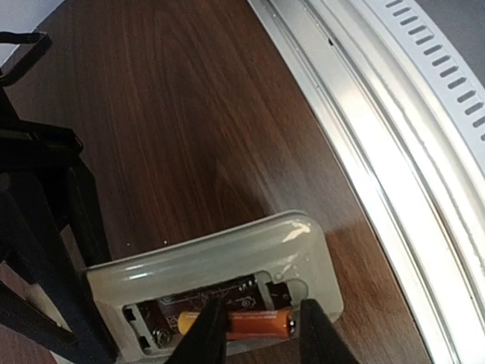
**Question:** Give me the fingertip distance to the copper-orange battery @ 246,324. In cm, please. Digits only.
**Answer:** 0.7

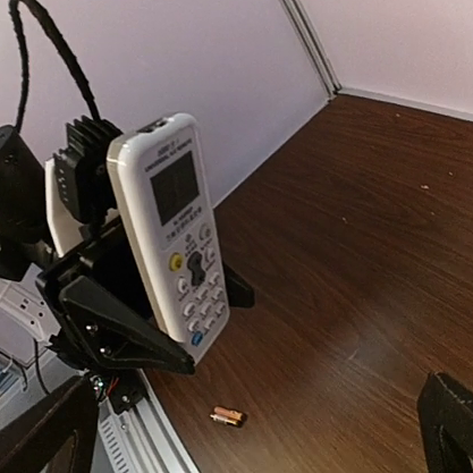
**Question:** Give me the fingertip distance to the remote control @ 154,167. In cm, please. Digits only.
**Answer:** 9.1

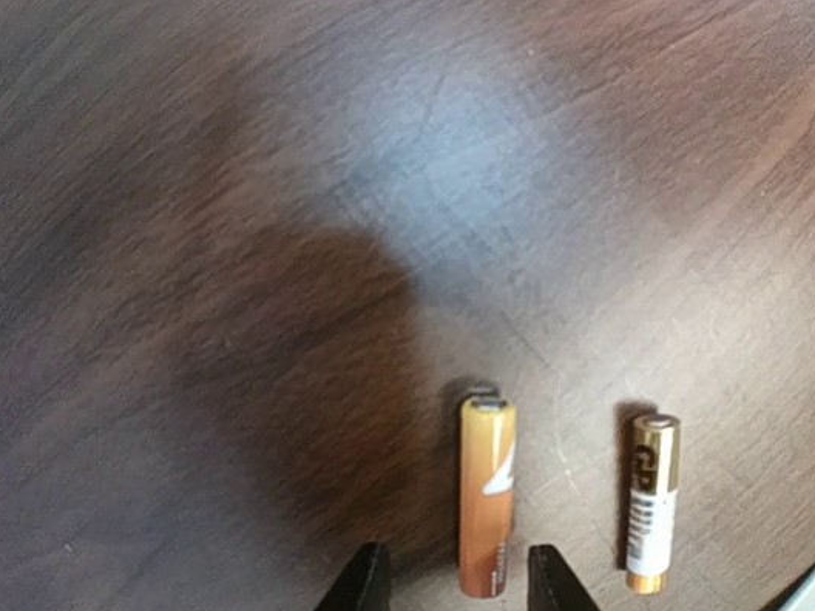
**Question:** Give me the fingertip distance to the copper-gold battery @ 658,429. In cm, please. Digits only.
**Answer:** 5.0

